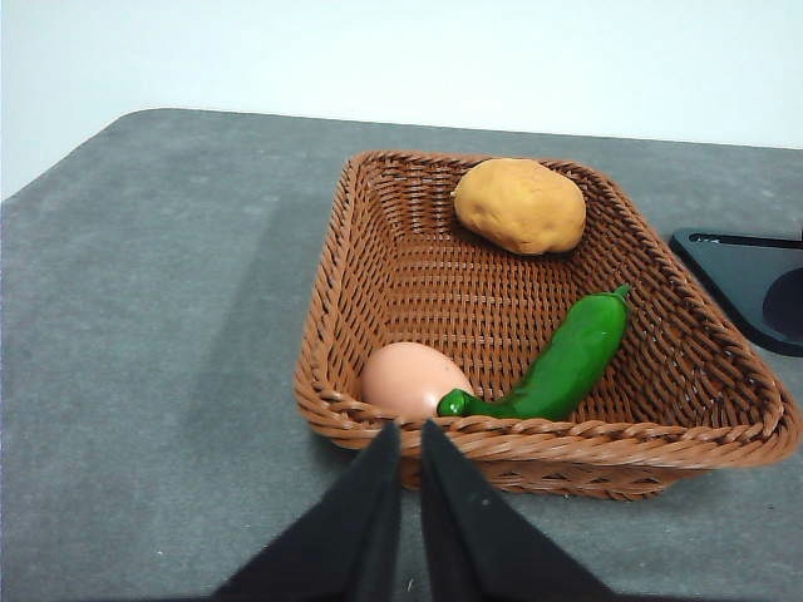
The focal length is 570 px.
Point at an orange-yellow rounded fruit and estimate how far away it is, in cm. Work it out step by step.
Location: (520, 205)
Edge pixels: (463, 176), (581, 235)
Span in pixels = sqrt((581 - 463)**2 + (235 - 176)**2) = 132 px
Real span ~ 9.1 cm
Depth = focal length * real span / span in pixels = 570 * 9.1 / 132 = 39.3 cm
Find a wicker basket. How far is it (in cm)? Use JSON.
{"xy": [375, 250], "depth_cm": 37.2}
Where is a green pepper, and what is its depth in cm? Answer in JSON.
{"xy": [565, 361], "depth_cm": 27.3}
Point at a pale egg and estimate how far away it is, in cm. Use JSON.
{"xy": [414, 381], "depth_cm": 24.1}
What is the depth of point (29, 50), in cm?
65.4
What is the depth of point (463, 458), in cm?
10.3
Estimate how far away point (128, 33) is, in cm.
65.5
